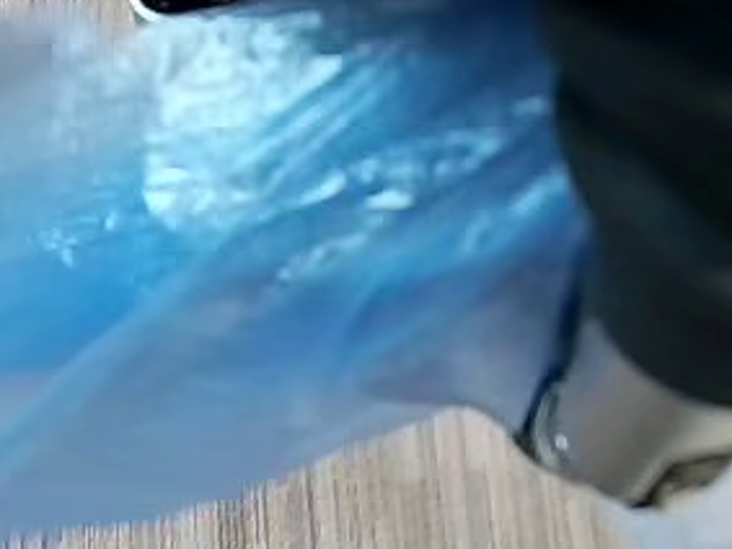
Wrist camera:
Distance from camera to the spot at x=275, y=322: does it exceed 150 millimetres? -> No.
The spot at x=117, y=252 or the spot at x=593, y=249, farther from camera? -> The spot at x=117, y=252.
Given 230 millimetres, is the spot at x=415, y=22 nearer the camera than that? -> Yes.
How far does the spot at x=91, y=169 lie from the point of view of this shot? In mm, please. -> Approximately 117 millimetres.
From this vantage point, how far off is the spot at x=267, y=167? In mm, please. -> Approximately 107 millimetres.
